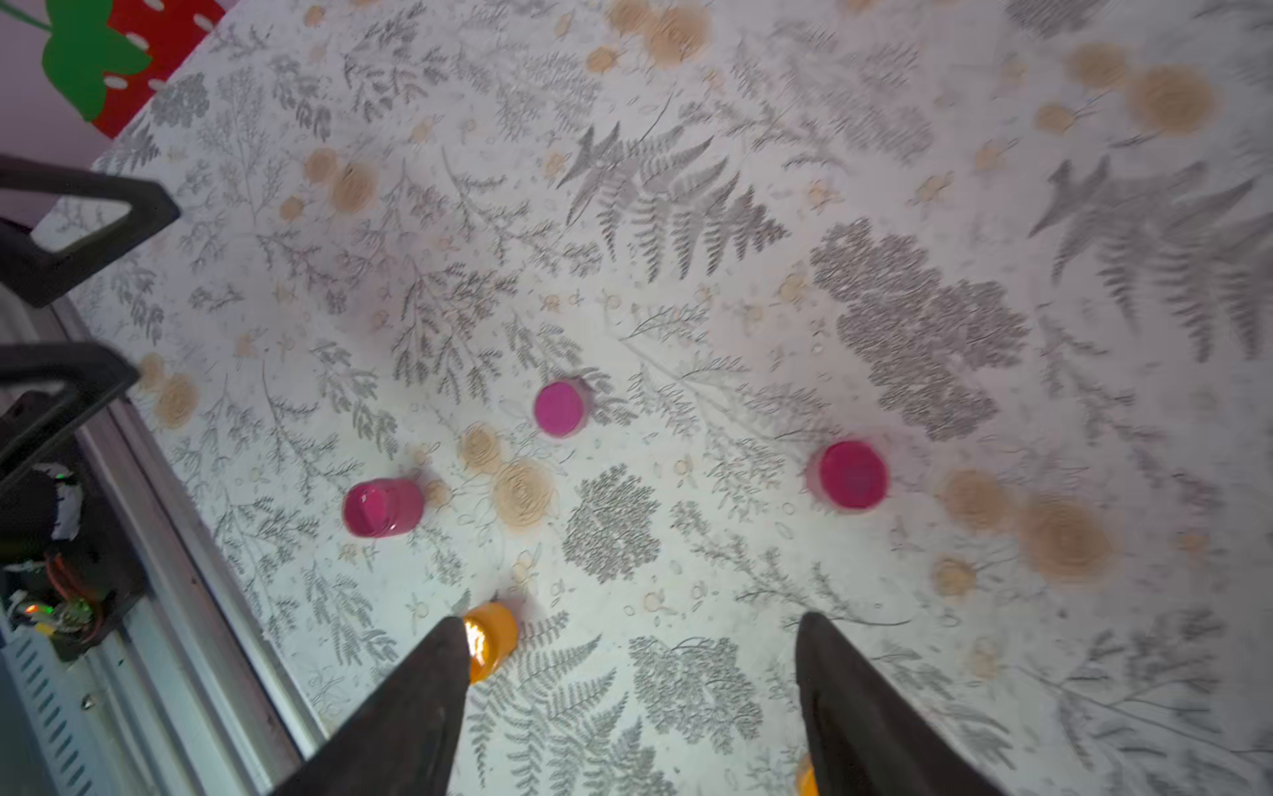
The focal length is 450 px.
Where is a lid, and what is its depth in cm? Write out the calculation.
Location: (852, 475)
Edge pixels: (818, 475), (888, 475)
Size in the image = 888 - 818 = 70 px
Real size ≈ 3.3 cm
Distance from the camera = focal length * real size / size in the image = 450 * 3.3 / 70 = 21.2 cm
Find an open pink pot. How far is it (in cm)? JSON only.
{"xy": [382, 506], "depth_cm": 25.7}
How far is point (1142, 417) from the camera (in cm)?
22.5
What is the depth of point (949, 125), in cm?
27.0
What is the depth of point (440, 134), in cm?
33.8
